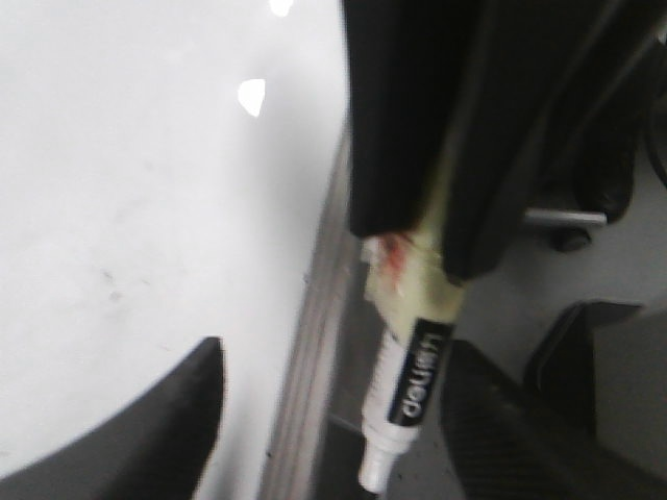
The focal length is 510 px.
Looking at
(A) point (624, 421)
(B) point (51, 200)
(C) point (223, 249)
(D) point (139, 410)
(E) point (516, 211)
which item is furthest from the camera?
(A) point (624, 421)

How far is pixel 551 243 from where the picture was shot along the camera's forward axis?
110.0cm

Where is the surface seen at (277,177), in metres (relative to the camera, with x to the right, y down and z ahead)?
(-0.023, -0.021, 0.207)

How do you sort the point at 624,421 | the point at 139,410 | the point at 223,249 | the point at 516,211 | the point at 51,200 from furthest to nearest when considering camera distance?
the point at 624,421 → the point at 223,249 → the point at 51,200 → the point at 516,211 → the point at 139,410

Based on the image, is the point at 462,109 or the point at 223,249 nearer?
the point at 462,109

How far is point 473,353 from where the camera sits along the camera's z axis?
11.2cm

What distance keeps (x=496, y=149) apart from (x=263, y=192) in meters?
0.124

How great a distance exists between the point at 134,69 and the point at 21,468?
15.4 centimetres

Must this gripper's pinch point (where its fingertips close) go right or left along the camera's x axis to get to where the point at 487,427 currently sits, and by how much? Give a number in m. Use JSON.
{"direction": "right", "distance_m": 0.031}

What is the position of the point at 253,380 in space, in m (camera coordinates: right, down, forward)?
(-0.029, 0.054, 0.185)

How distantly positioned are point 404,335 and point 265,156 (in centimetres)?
10.6

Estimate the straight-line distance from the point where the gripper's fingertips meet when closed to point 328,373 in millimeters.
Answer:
83

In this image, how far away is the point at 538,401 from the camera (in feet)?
0.287

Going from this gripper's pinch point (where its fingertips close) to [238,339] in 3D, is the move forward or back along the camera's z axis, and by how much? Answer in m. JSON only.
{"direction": "forward", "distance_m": 0.069}

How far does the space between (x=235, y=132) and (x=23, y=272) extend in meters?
0.088

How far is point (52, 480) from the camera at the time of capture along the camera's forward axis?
63 mm

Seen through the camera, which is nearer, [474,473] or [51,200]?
[474,473]

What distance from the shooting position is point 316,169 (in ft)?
0.716

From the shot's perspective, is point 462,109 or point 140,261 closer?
point 462,109

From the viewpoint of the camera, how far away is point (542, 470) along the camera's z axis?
0.081 metres

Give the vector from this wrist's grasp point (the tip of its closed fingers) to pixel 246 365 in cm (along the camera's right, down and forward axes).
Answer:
(-3.1, 1.6, 6.8)

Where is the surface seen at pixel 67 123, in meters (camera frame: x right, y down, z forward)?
(-0.088, -0.035, 0.171)

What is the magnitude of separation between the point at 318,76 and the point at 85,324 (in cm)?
13.9

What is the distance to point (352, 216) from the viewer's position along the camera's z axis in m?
0.113

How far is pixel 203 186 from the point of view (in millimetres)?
191

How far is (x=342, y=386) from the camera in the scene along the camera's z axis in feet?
0.646
